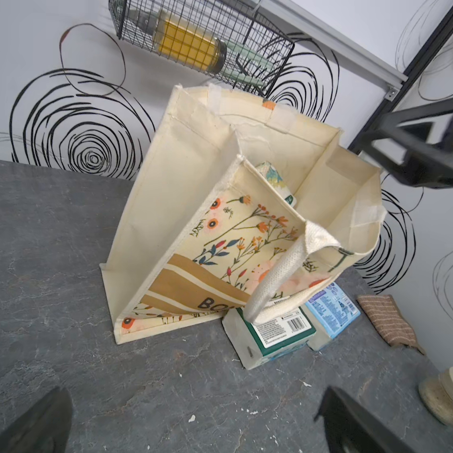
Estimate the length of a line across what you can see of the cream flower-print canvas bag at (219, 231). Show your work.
Physical size: about 27.9 cm
Endpoints: (129, 195), (335, 278)
Size in the image = sqrt((335 - 129)^2 + (278 - 195)^2) = 222 px
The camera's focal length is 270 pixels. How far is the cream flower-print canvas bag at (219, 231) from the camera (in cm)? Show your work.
Distance from the camera = focal length * physical size / size in the image = 270 * 27.9 / 222 = 33.9 cm
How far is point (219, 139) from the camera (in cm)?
25.3
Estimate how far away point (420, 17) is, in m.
0.645
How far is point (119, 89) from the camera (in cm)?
57.4
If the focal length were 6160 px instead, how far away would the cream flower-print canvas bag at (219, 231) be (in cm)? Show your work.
Distance from the camera = focal length * physical size / size in the image = 6160 * 27.9 / 222 = 774.2 cm
